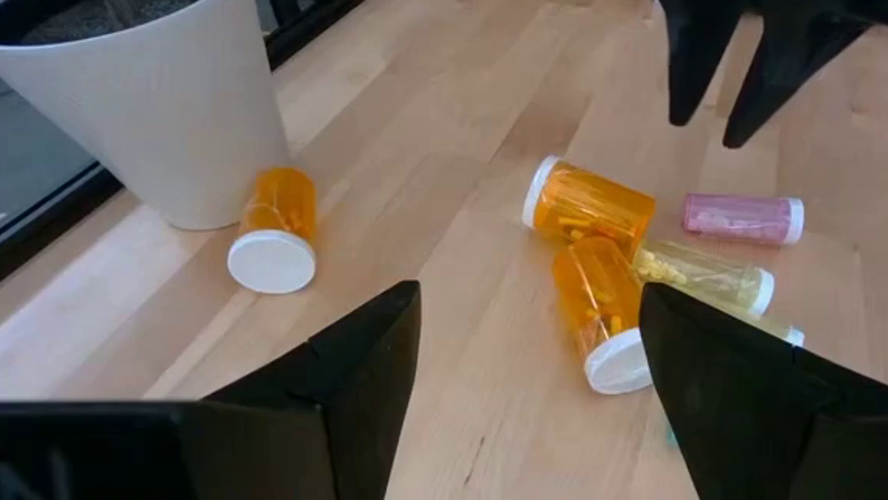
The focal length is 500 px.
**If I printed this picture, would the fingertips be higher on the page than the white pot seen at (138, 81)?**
No.

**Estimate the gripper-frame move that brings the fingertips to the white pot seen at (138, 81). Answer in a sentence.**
To bring the fingertips to the white pot, the gripper must move 17.7 centimeters left, 3.9 centimeters up and 15.2 centimeters forward.

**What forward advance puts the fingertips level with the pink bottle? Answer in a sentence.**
To be level with the pink bottle, the gripper must still advance 18.1 centimeters.

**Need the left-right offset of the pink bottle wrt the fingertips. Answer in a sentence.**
To line the gripper up with the pink bottle, it needs to move 14.3 centimeters right.

